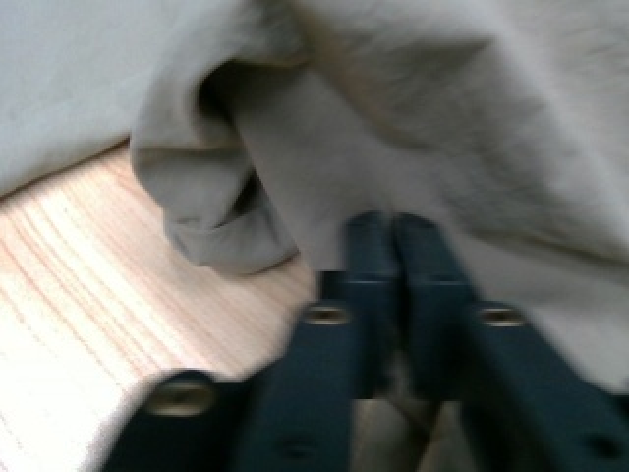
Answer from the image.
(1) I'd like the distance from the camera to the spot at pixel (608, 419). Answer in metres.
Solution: The depth is 0.047 metres.
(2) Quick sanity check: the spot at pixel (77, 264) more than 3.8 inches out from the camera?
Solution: yes
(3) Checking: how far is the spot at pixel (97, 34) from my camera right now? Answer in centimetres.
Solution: Its depth is about 15.7 centimetres.
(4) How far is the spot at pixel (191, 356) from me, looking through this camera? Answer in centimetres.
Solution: The camera is 11.1 centimetres from the spot at pixel (191, 356).
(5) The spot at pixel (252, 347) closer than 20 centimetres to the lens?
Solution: yes
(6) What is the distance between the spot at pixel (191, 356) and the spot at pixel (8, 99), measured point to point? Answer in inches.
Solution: It comes to 4.2 inches.
